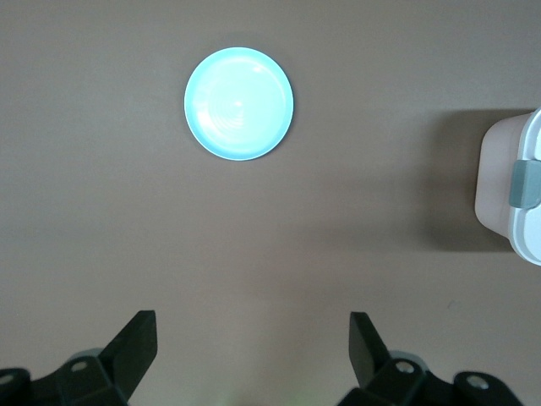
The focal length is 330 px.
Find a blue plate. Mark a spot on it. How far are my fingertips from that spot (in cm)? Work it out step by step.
Where the fingertips would meet: pixel (252, 330), depth ~ 16.4 cm
Blue plate: pixel (239, 95), depth ~ 56.5 cm
Forward = object depth - fingertip depth = 56.5 - 16.4 = 40.1 cm
Right of the fingertips ~ -4.7 cm
Down from the fingertips ~ -25.5 cm
Straight-line distance = sqrt(forward**2 + right**2 + down**2) = sqrt(40.1**2 + (-4.7)**2 + (-25.5)**2) = 47.8 cm
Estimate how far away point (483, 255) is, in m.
0.616
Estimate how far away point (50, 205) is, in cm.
60.9
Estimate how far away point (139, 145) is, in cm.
58.7
